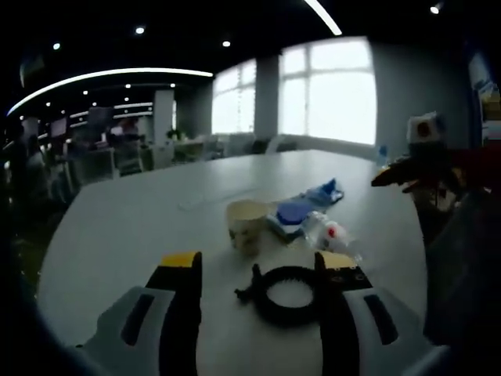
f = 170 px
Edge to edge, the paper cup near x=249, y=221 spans 2.2 in.
